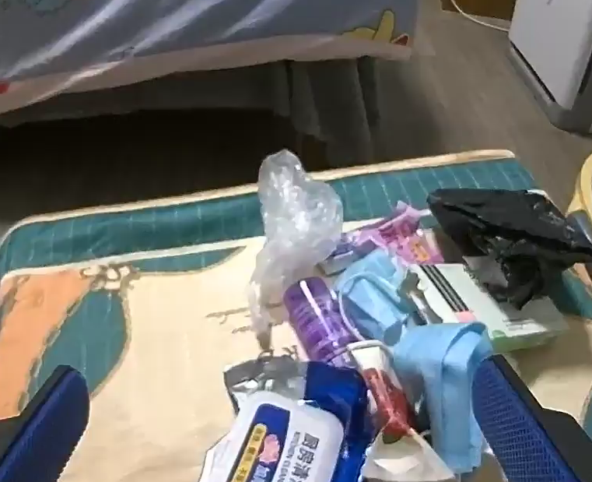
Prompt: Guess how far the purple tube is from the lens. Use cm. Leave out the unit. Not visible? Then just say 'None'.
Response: 31.4

